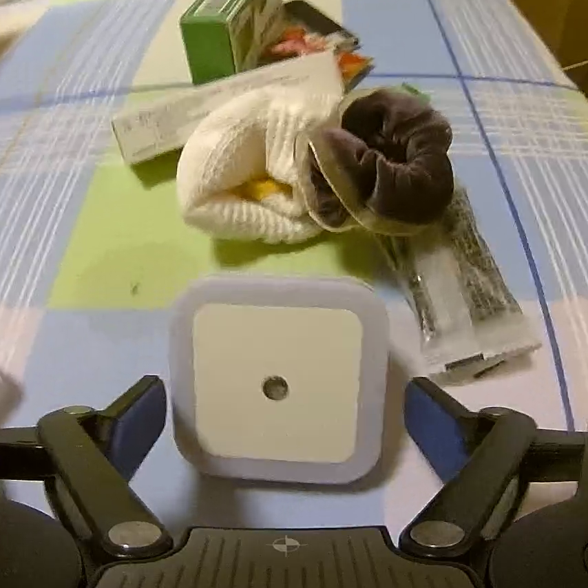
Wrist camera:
Question: Relative to the box @ (226, 26), is the brown scrunchie farther from or closer to the camera?
Answer: Closer

Question: Is a gripper opening of 4 cm wide enough to fit around the brown scrunchie?
Answer: No

Question: The brown scrunchie is fixed in place; which horizontal direction should the box @ (226, 26) be shifted to reach it?
Answer: Right

Question: With the box @ (226, 26) as the fixed target, is the brown scrunchie moved down or up in the image?
Answer: Up

